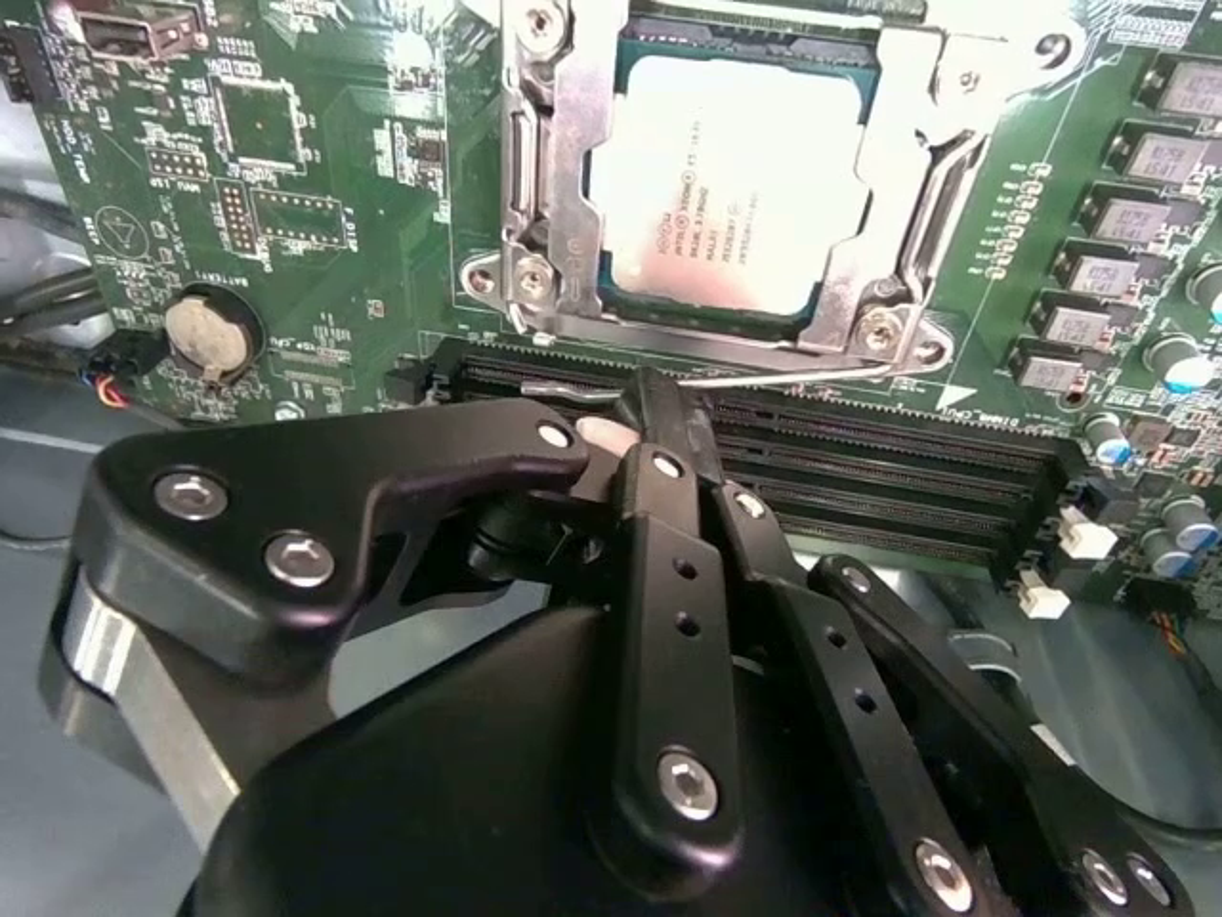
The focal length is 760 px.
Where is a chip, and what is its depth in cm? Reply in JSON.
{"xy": [739, 205], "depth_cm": 13.7}
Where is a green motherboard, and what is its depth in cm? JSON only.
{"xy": [302, 161], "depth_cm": 15.4}
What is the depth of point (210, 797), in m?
0.061
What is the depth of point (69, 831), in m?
0.131
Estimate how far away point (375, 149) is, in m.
0.150
